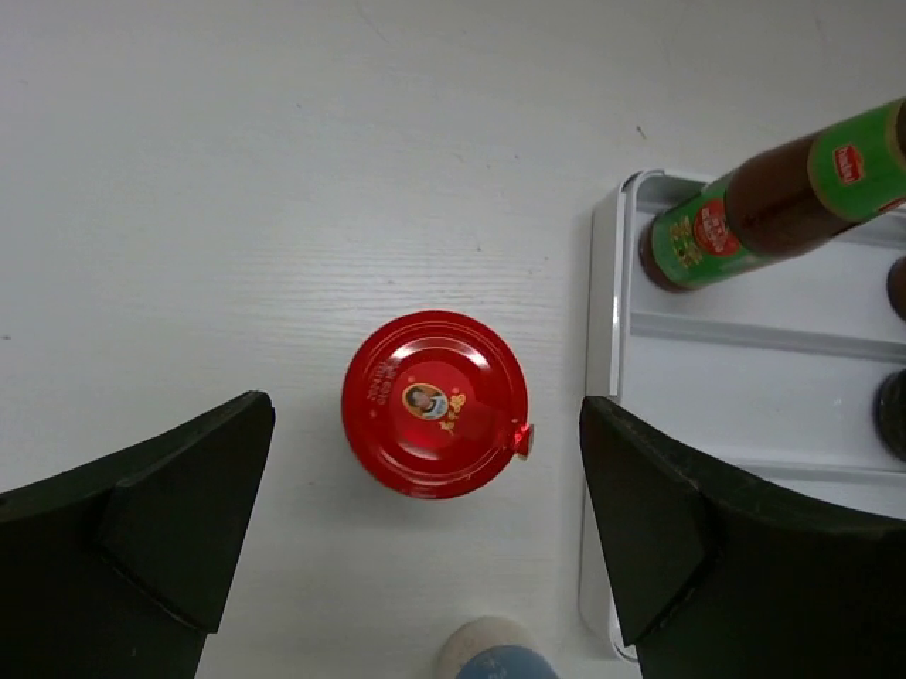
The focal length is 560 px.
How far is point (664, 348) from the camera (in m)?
0.344
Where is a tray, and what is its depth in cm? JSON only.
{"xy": [759, 368], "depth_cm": 35.3}
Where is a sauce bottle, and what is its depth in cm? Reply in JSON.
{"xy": [826, 183], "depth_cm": 21.9}
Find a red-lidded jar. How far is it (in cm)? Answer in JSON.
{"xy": [435, 395], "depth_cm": 19.2}
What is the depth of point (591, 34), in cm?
37.6
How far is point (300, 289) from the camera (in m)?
0.325
